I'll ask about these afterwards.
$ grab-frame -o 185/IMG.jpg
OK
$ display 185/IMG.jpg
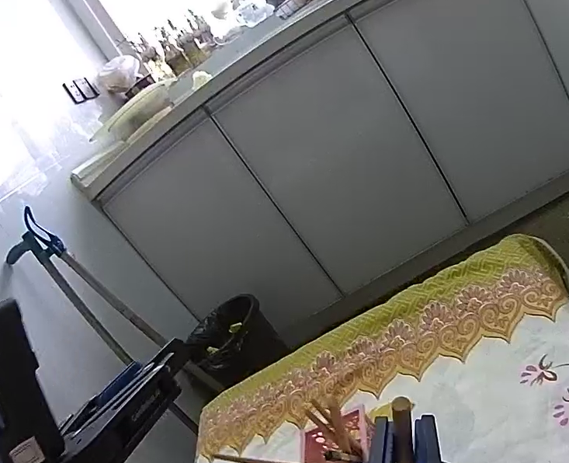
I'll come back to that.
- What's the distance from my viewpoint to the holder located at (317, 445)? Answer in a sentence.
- It's about 0.446 m away.
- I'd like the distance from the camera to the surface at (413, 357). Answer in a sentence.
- I'd say 0.593 m.
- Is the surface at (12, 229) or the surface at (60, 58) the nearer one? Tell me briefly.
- The surface at (12, 229), by the look of it.
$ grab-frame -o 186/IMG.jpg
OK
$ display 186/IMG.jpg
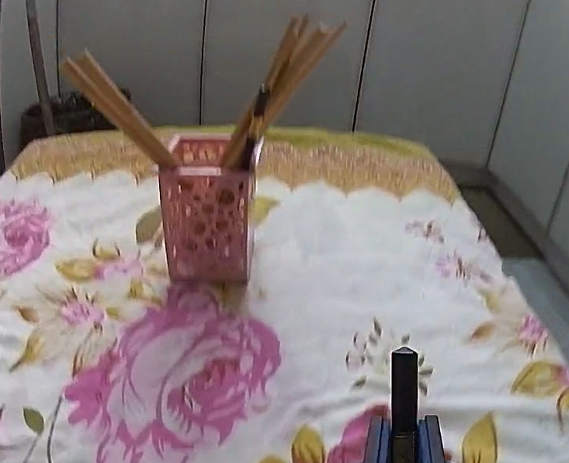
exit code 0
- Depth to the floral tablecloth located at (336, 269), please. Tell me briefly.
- Somewhere near 0.415 m.
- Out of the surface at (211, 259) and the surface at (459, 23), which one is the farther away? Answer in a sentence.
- The surface at (459, 23) is deeper.
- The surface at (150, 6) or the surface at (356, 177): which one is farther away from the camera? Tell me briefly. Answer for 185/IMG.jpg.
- Probably the surface at (150, 6).
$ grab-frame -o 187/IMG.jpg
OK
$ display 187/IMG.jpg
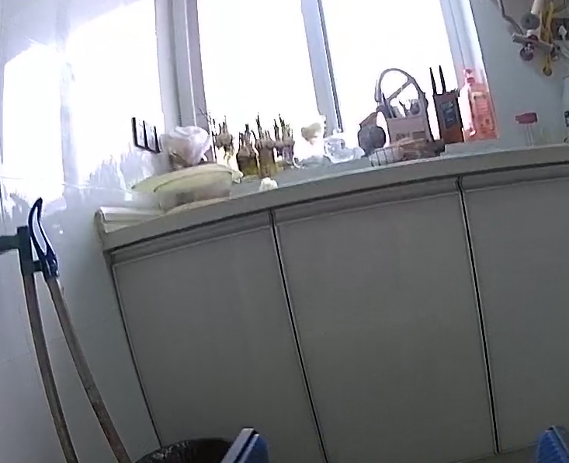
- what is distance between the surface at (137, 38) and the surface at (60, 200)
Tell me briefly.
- Somewhere around 0.791 m.
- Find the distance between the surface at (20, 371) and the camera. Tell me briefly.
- Somewhere near 0.682 m.
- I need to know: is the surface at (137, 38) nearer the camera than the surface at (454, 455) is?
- no
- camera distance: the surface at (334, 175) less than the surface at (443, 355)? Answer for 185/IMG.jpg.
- no
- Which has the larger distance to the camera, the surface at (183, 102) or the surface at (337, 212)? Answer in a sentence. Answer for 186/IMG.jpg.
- The surface at (183, 102) is farther.
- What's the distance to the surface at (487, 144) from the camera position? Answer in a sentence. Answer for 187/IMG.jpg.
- Its depth is about 1.477 m.
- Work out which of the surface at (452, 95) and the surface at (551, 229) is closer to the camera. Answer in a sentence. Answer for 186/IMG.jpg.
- It looks like the surface at (551, 229) is nearer.
